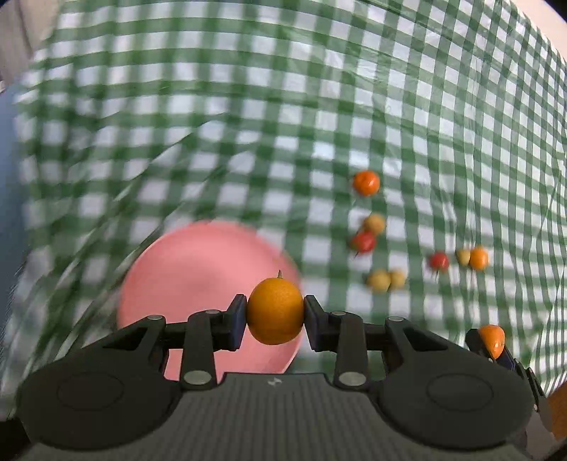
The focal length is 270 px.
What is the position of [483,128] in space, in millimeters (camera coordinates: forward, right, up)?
(388, 432, 225)

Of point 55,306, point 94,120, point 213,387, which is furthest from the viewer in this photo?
point 94,120

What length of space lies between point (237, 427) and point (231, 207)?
0.31 meters

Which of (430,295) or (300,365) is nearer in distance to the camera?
(300,365)

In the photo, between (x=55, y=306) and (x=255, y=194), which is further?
(x=255, y=194)

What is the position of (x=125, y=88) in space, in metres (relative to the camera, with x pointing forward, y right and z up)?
(0.329, -0.246, 0.241)

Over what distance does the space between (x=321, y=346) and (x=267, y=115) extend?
1.284 ft

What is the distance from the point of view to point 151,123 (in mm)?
356

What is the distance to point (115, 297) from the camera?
0.26 m

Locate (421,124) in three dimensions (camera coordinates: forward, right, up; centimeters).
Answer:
(40.5, 27.0, 20.9)

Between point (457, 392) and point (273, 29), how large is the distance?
1.560 ft

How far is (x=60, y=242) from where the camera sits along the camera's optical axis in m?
0.26

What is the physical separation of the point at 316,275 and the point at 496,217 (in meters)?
0.41

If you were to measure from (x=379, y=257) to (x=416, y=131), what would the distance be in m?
0.26

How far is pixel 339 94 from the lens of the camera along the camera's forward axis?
39.0cm

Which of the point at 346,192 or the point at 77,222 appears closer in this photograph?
the point at 77,222

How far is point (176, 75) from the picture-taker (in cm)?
34.9

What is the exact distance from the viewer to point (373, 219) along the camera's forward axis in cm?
34.6

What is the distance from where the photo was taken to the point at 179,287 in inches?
11.00

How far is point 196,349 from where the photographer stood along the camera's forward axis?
2.85 inches

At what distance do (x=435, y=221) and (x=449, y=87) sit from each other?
0.914 ft

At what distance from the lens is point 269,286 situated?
136mm

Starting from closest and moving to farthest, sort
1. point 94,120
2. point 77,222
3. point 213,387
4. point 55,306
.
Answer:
point 213,387, point 55,306, point 77,222, point 94,120
